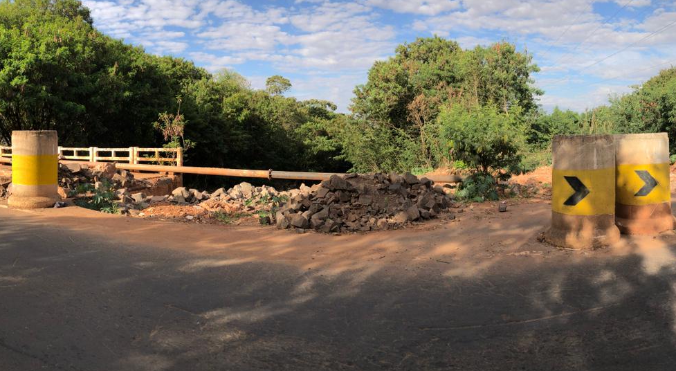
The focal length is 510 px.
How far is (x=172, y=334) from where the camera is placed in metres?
3.90

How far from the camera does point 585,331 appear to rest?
3695mm

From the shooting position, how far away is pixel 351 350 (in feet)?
11.7

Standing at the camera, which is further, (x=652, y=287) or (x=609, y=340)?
(x=652, y=287)

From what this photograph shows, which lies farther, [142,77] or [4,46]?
[142,77]

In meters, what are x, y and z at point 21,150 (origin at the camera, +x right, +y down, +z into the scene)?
(-6.03, -0.68, 10.22)

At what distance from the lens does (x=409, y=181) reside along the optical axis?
10.2 m

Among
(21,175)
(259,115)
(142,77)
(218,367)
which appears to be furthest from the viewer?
(259,115)

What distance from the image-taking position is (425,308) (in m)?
4.36

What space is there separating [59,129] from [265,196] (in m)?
24.5

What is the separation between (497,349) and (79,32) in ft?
109

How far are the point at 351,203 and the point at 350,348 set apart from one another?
5441mm

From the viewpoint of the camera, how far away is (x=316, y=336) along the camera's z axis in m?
3.85

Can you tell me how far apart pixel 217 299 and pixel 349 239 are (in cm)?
310

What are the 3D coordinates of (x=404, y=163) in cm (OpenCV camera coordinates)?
(365, -120, 2775)

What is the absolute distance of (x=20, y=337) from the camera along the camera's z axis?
153 inches

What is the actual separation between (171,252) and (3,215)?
15.5 feet

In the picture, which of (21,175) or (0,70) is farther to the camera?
(0,70)

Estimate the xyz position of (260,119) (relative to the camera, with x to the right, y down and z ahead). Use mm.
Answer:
(-6488, -5603, 43520)

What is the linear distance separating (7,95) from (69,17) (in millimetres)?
17032

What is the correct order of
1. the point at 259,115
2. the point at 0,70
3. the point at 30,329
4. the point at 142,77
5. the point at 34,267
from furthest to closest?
the point at 259,115 → the point at 142,77 → the point at 0,70 → the point at 34,267 → the point at 30,329

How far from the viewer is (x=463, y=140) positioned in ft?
38.7

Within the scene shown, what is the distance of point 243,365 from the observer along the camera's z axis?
3.38 m
